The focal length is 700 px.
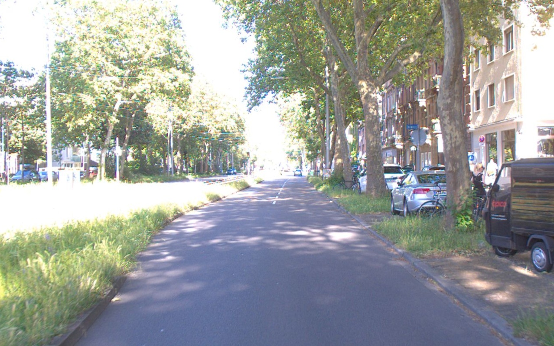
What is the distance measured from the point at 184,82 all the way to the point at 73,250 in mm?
61491

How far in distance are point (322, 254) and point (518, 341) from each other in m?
6.51

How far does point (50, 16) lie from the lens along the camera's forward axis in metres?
66.9

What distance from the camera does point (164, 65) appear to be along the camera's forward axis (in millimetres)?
70760

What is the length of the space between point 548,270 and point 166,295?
5180mm

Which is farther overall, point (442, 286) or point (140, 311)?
point (442, 286)

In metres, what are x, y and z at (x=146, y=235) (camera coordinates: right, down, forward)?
(-2.55, 1.17, 13.88)

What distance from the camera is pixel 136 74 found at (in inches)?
2878

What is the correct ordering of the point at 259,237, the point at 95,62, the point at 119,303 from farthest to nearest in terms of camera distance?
the point at 95,62
the point at 259,237
the point at 119,303

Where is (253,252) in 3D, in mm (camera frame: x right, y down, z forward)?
(-411, 1360, 12568)

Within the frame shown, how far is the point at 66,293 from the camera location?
22.4 feet

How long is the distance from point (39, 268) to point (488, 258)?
21.4 feet

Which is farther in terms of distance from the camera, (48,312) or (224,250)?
(224,250)

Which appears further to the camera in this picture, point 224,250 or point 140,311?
point 224,250

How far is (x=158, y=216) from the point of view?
723 inches

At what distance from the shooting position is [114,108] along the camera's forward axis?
71059 mm

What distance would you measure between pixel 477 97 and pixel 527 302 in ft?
152

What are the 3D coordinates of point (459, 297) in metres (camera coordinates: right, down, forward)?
(2.15, 1.40, 8.19)

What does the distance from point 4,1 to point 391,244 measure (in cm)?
4583

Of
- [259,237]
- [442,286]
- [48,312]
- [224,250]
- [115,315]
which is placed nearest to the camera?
[48,312]

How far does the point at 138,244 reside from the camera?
1199 centimetres

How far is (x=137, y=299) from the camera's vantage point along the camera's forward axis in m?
8.06

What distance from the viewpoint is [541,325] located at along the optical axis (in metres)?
5.97
